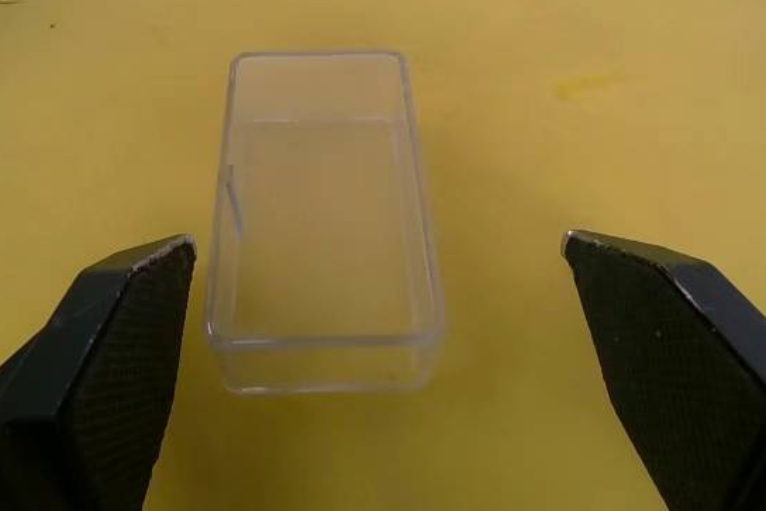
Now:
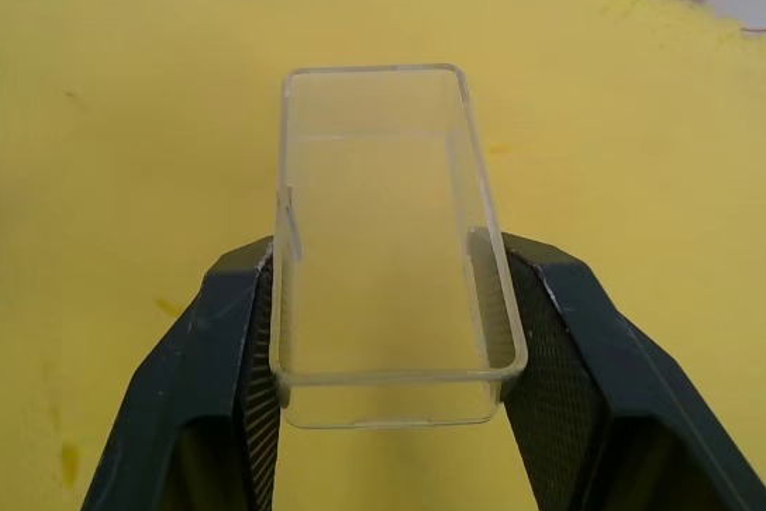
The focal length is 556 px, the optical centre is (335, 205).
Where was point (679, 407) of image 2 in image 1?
on the gripper
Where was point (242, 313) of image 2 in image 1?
on the gripper
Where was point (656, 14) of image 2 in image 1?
out of view
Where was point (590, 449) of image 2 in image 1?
on the gripper
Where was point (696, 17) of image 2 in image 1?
out of view
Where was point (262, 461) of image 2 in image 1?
on the gripper
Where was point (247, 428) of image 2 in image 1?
on the gripper
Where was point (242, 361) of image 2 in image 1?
on the gripper
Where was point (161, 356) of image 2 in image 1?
on the gripper
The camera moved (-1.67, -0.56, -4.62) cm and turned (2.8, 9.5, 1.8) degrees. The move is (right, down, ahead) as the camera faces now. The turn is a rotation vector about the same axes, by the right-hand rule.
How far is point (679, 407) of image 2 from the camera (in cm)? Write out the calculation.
In image 1: it moves with the camera, so can't triangulate
Estimated depth ~ 5.8 cm
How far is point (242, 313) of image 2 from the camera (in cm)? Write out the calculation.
In image 1: it moves with the camera, so can't triangulate
Estimated depth ~ 6.9 cm
